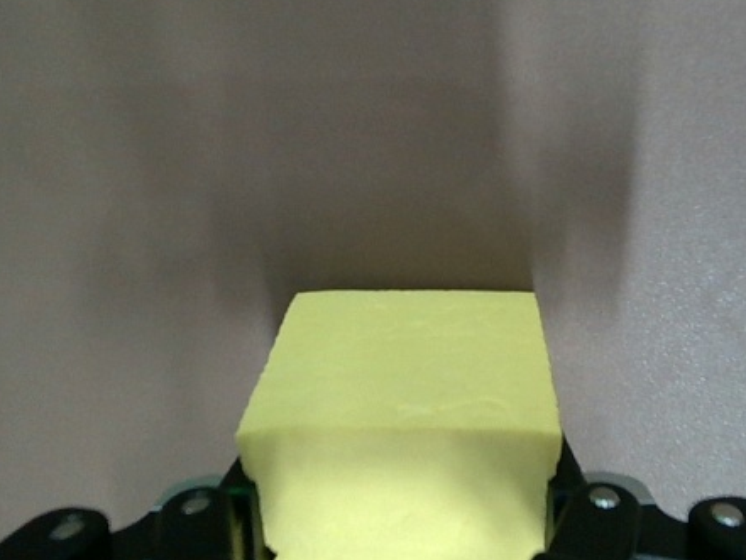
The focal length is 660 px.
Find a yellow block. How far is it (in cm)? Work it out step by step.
Pixel: (401, 428)
Endpoints: (239, 444), (559, 444)
Size in the image = 559 - 239 = 320 px
Actual size ~ 5.8 cm
Distance from the camera = focal length * actual size / size in the image = 660 * 5.8 / 320 = 12.0 cm
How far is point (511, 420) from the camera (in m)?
0.12
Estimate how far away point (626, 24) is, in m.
0.16
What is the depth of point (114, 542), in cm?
10.9
